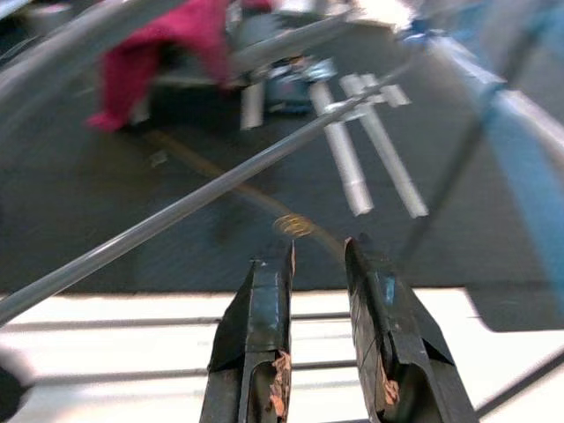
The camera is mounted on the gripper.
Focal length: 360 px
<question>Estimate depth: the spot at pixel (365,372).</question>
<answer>About 76 mm.</answer>
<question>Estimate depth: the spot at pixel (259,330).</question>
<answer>About 67 mm.</answer>
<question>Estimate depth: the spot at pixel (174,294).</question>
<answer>About 913 mm.</answer>
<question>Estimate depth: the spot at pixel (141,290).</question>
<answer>About 903 mm.</answer>
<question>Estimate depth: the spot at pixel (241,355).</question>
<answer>About 65 mm.</answer>
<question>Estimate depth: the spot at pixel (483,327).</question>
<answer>About 974 mm.</answer>
